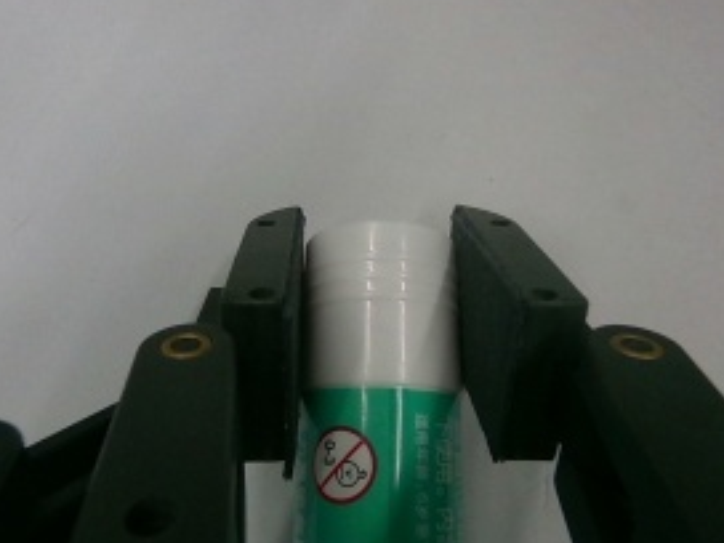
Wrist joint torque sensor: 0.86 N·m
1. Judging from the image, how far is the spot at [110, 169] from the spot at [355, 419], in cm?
about 7.9 cm
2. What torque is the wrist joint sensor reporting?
The wrist joint sensor is reporting 0.86 N·m.
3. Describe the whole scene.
A dark two-fingered gripper is positioned around a tube with a white ribbed end and a green label. The label has a round red-bordered warning symbol and some pale printed text. The background is a plain, light grey surface.
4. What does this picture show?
It shows a green and white tube between the two dark jaws of a gripper, against a plain pale surface.
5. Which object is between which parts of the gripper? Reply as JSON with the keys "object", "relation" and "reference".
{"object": "green and white tube", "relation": "between", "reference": "the two gripper jaws"}
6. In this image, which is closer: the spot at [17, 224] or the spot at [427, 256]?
the spot at [427, 256]
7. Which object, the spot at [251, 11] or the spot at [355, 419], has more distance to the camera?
the spot at [251, 11]
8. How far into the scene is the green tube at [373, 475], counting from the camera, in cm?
about 7.2 cm
